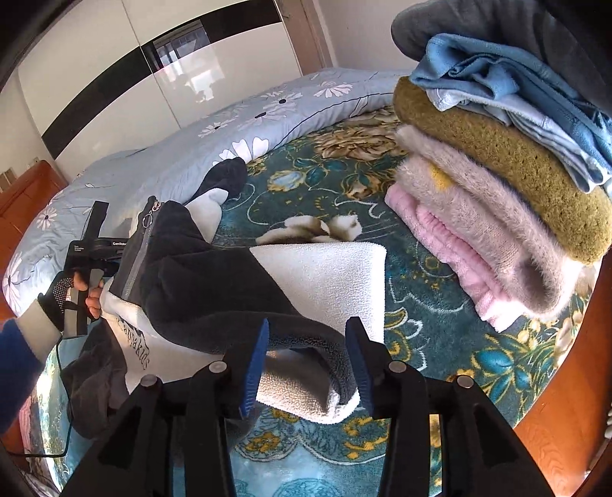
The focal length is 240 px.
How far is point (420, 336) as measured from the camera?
7.52 inches

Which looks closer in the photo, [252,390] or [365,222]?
[252,390]

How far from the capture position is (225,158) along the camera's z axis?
497mm

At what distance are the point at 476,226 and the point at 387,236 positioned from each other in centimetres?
13.1

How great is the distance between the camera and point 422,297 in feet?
0.694

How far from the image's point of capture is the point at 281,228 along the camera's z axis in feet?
1.104

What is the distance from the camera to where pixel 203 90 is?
126.8 cm

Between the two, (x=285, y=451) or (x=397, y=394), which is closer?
(x=397, y=394)

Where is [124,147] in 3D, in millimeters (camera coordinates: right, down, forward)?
(-1389, -891, 1236)

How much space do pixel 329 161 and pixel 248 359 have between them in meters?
0.412

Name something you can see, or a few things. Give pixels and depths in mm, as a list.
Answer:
- teal floral blanket (440, 344): 180 mm

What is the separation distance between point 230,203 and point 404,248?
328 millimetres

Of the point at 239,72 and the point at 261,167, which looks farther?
the point at 239,72

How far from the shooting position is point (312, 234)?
30.9 centimetres

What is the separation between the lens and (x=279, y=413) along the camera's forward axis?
18.5 cm

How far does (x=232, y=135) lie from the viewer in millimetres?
537

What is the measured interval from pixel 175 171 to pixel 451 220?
2.159ft

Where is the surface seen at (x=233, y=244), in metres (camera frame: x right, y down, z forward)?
(-0.110, -0.030, 0.349)
